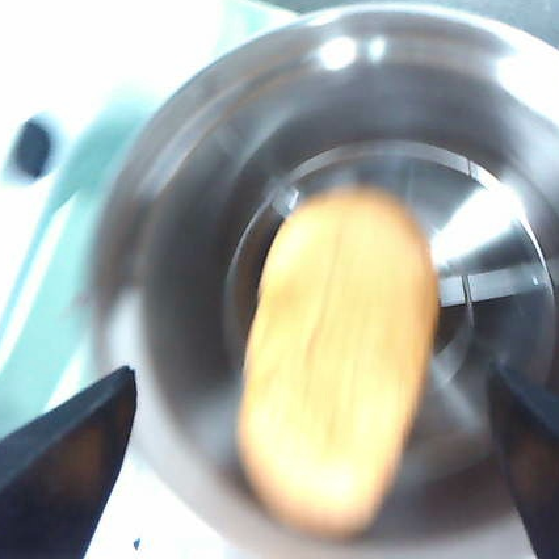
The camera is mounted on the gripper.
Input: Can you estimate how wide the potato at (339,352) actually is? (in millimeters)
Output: 50 mm
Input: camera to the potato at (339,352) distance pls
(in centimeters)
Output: 15.6 cm
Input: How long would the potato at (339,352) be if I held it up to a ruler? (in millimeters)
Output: 97 mm
